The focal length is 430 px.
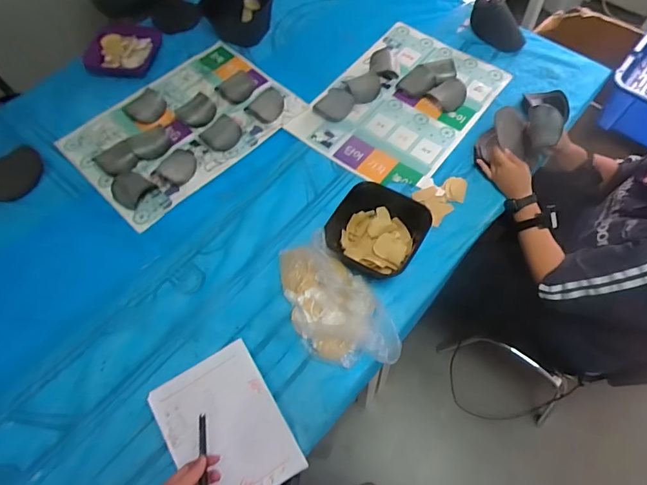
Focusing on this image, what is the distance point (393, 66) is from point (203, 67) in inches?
21.81

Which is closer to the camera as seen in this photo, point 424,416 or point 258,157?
point 258,157

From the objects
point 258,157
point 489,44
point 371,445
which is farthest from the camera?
point 371,445

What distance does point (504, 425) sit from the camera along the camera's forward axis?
146.1 centimetres

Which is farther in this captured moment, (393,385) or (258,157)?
(393,385)

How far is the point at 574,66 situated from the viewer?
117.4 centimetres

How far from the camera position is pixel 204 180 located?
1066 mm

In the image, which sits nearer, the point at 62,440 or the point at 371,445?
the point at 62,440

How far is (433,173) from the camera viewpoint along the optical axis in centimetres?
103.1

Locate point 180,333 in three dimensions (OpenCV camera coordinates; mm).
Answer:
(-288, 185, 904)

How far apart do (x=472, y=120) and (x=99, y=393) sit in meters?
1.058

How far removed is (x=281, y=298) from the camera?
913 millimetres

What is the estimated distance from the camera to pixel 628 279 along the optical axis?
74.2 centimetres

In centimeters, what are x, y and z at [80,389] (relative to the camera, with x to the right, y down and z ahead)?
(-47.2, 28.7, 88.4)

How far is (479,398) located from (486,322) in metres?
0.266

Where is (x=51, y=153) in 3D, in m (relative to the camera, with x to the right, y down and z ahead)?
(-0.719, -0.238, 1.210)

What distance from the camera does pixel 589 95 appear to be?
1.146 metres

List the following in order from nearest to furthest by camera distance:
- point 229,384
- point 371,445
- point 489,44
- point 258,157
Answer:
point 229,384 → point 258,157 → point 489,44 → point 371,445

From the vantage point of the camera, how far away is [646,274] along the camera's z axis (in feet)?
2.357

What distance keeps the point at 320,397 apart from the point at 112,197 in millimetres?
662

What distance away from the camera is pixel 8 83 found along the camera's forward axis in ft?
6.692

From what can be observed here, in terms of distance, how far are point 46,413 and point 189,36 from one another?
1.066m

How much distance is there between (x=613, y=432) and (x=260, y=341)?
165.4 cm
